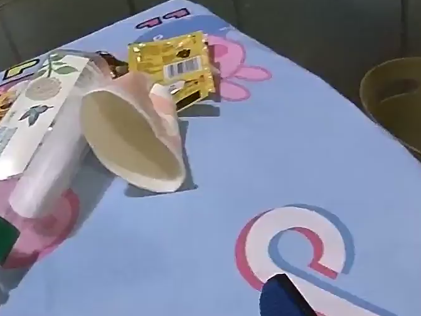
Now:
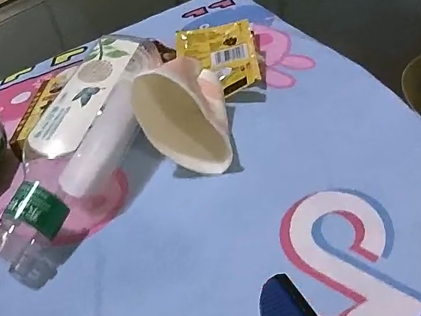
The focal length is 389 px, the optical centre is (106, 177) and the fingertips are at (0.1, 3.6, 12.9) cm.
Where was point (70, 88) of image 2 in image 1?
[18, 107]
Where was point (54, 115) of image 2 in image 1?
[0, 136]
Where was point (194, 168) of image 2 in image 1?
[146, 187]
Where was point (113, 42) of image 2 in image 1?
[62, 58]
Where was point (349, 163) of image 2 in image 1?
[307, 178]
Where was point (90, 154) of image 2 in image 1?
[39, 175]
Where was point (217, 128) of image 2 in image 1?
[167, 146]
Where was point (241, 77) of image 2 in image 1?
[194, 91]
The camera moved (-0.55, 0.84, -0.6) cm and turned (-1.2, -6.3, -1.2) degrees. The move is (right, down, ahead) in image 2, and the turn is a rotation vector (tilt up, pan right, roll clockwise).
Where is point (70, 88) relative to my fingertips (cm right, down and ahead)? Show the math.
Match in image 1: (18, 107)
Lens distortion: too large to triangulate
Estimated depth ≈ 28.7 cm
Right of the camera = (x - centre x) · depth / focal length = (70 - 106) · 28.7 / 389 = -2.7 cm
Down from the camera = (y - centre y) · depth / focal length = (88 - 177) · 28.7 / 389 = -6.6 cm
Offset = (right, down, depth) - fingertips = (-2.7, -6.6, 28.7) - (0.1, 3.6, 12.9) = (-2.8, -10.2, 15.8) cm
Between the fingers? no
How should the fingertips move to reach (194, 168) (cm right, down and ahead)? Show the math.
Match in image 1: (146, 187)
Lens distortion: small
With the camera's turn undone = (146, 187) rotated by (1.2, 6.3, 1.2) degrees = (190, 180)
Parallax in y = 180 - 168 = 12 px
Pixels from centre = 180 - 177 = 3 px
Depth = (focal length · move down - pixels from centre · move ahead) / parallax = (389 · 0.84 - 3 · (-0.6)) / 12 = (326.76 - (-1.8)) / 12 = 328.56 / 12 = 27.4 cm
Right of the camera ≈ 6.4 cm
Down from the camera ≈ -0.6 cm
Offset = (right, down, depth) - fingertips = (6.4, -0.6, 27.4) - (0.1, 3.6, 12.9) = (6.3, -4.2, 14.5) cm
Between the fingers? no
